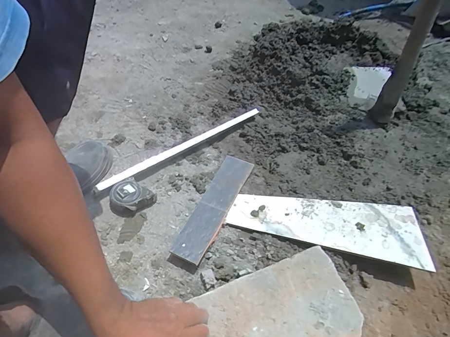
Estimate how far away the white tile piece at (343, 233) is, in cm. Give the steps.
Endpoints: (226, 213), (434, 263)
Physical span ≈ 44.6 cm
Span in the image = √((434 - 226)² + (263 - 213)²) = 214 px
Focal length ≈ 270 px
Depth = focal length · physical span / span in the image = 270 · 44.6 / 214 = 56.3 cm
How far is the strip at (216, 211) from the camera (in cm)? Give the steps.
Endpoints: (242, 160), (182, 259)
Physical span ≈ 25.8 cm
Span in the image = √((242 - 182)² + (259 - 160)²) = 116 px
Depth = focal length · physical span / span in the image = 270 · 25.8 / 116 = 60.1 cm
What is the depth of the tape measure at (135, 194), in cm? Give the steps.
Endpoints: (111, 210), (150, 189)
Physical span ≈ 9.4 cm
Span in the image = √((150 - 111)² + (210 - 189)²) = 44 px
Depth = focal length · physical span / span in the image = 270 · 9.4 / 44 = 57.7 cm
